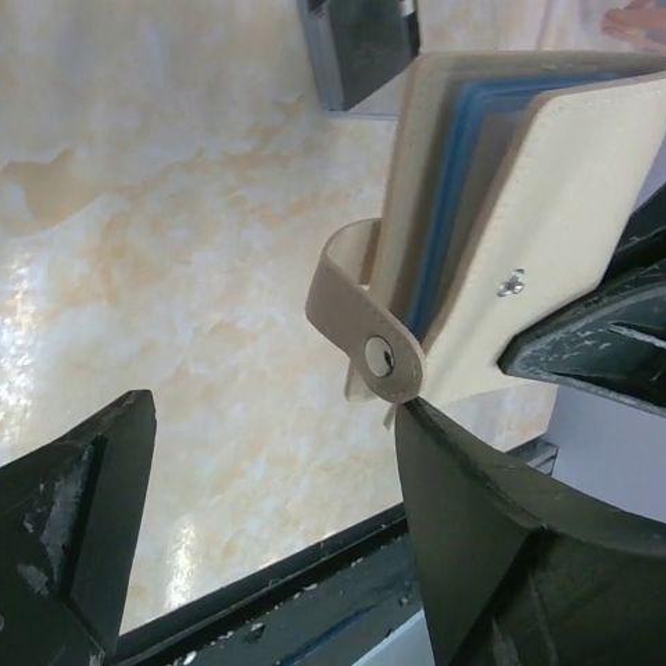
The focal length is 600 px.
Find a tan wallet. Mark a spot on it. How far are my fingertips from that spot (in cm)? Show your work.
Where the fingertips would meet: pixel (270, 411), depth ≈ 14.9 cm
Tan wallet: pixel (552, 197), depth ≈ 14.4 cm
Ahead = object depth - fingertip depth = 14.4 - 14.9 = -0.5 cm
Right of the fingertips ≈ 6.8 cm
Down from the fingertips ≈ -5.2 cm
Straight-line distance = √(ahead² + right² + down²) = √((-0.5)² + 6.8² + (-5.2)²) = 8.6 cm
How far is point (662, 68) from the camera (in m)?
0.149
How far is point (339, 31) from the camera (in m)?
0.324
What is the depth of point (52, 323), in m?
0.262
